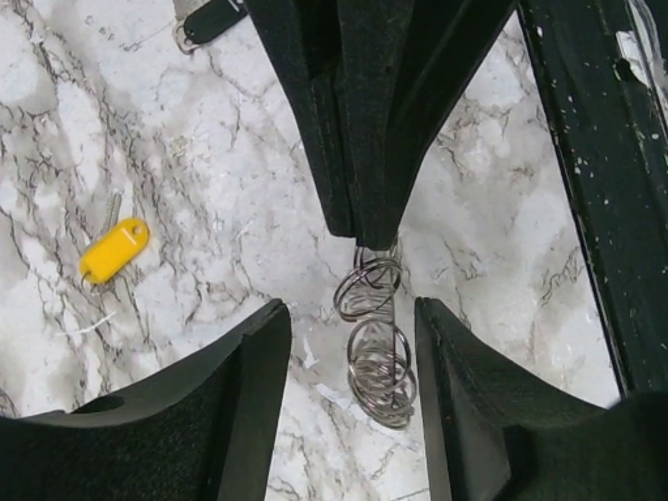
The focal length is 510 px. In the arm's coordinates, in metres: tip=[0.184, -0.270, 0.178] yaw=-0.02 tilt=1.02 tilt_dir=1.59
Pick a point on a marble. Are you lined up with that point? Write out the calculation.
Marble: pixel (82, 106)
Going straight down, the gripper lands at: (379, 316)
Error right in the image ~ -0.191 m
Error up in the image ~ 0.136 m
Image right, in the arm's axes = (cos(yaw), sin(yaw)) = (cos(-0.02), sin(-0.02)) = (1.000, -0.020)
Image up, in the arm's axes = (-sin(yaw), cos(yaw)) = (0.020, 1.000)
Move = error right * image right + error up * image up = -0.191 * (1.000, -0.020) + 0.136 * (0.020, 1.000) = (-0.188, 0.140) m
New position = tip + move = (0.184, -0.270) + (-0.188, 0.140) = (-0.004, -0.130) m
Distance to move = sqrt((-0.188)**2 + 0.140**2) = 0.234 m
Lined up (within 0.02 m)? 0.234 >= 0.02, so no
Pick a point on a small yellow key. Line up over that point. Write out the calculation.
Small yellow key: pixel (118, 247)
Going straight down, the gripper lands at: (379, 316)
Error right in the image ~ -0.160 m
Error up in the image ~ 0.044 m
Image right, in the arm's axes = (cos(yaw), sin(yaw)) = (cos(-0.02), sin(-0.02)) = (1.000, -0.020)
Image up, in the arm's axes = (-sin(yaw), cos(yaw)) = (0.020, 1.000)
Move = error right * image right + error up * image up = -0.160 * (1.000, -0.020) + 0.044 * (0.020, 1.000) = (-0.159, 0.047) m
New position = tip + move = (0.184, -0.270) + (-0.159, 0.047) = (0.025, -0.223) m
Distance to move = sqrt((-0.159)**2 + 0.047**2) = 0.166 m
Lined up before the move (within 0.02 m)? 0.166 >= 0.02, so no
